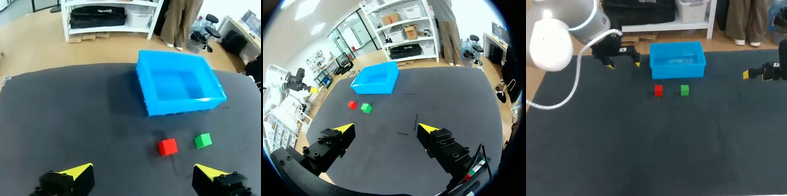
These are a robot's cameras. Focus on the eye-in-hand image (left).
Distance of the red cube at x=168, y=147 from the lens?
0.280 m.
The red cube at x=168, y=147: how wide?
0.041 m.
